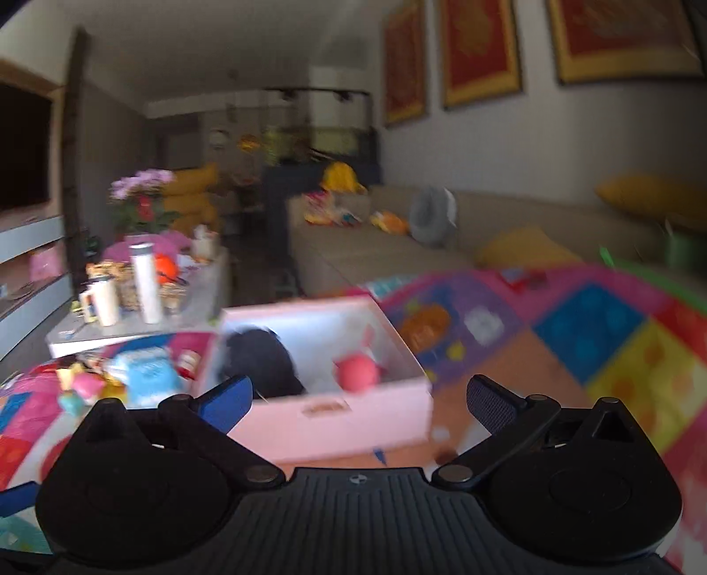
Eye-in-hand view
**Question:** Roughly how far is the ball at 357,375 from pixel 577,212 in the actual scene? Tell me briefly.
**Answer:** The distance from the ball at 357,375 to pixel 577,212 is 0.99 m.

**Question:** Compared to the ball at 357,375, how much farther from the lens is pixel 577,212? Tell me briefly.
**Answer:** Relative to the ball at 357,375, pixel 577,212 is further back by 0.62 m.

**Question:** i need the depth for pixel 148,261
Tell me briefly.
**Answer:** In this image, the depth of pixel 148,261 is roughly 0.73 m.

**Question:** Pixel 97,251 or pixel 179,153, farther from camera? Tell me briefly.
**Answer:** Of pixel 97,251 and pixel 179,153, the camera is farther from pixel 179,153.

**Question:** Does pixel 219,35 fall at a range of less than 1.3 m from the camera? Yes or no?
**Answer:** no

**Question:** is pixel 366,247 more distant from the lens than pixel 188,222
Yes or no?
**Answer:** no

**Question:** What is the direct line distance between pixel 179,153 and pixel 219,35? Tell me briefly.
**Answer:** The actual distance between pixel 179,153 and pixel 219,35 is close to 2.84 m.

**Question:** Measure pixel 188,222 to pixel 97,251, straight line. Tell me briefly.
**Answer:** Measured in 3D, the distance from pixel 188,222 to pixel 97,251 is 1.40 m.

